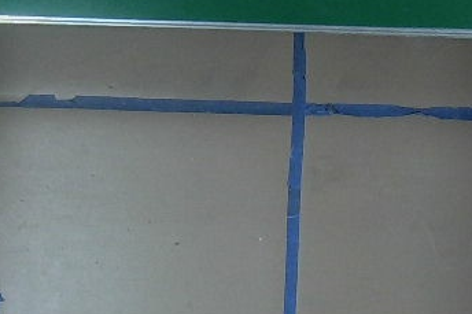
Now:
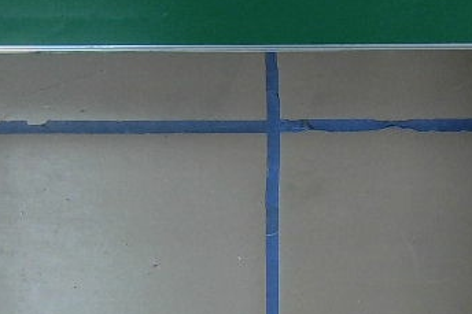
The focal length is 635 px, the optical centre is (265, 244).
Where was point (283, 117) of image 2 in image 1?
[309, 100]
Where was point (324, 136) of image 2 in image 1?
[348, 121]
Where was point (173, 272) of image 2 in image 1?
[194, 250]
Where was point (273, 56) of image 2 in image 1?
[301, 37]
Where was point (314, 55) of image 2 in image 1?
[342, 40]
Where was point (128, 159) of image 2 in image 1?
[154, 137]
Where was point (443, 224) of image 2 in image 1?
[463, 212]
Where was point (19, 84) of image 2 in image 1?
[49, 59]
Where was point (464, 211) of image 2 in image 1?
out of view
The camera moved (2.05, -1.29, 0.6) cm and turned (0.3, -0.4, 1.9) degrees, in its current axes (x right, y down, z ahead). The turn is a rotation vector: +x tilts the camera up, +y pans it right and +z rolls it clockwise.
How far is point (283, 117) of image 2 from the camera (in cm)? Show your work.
Match in image 1: (309, 100)
Lens distortion: small
Corrected for the turn = (309, 100) rotated by (-0.3, 0.4, -1.9) degrees = (309, 102)
Shift in x = 309 − 283 = 26 px
Pixels from centre = 309 − 265 = 44 px
Depth = (focal length × move right − pixels from centre × move ahead) / shift = (635 × 2.05 − 44 × 0.6) / 26 = (1301.75 − 26.4) / 26 = 1275.35 / 26 = 49.1 cm
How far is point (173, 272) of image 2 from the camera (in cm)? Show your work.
Match in image 1: (194, 250)
Lens distortion: small
Corrected for the turn = (194, 250) rotated by (-0.3, 0.4, -1.9) degrees = (199, 256)
Shift in x = 199 − 173 = 26 px
Pixels from centre = 199 − 265 = -66 px
Depth = (focal length × move right − pixels from centre × move ahead) / shift = (635 × 2.05 − (-66) × 0.6) / 26 = (1301.75 − (-39.6)) / 26 = 1341.35 / 26 = 51.6 cm
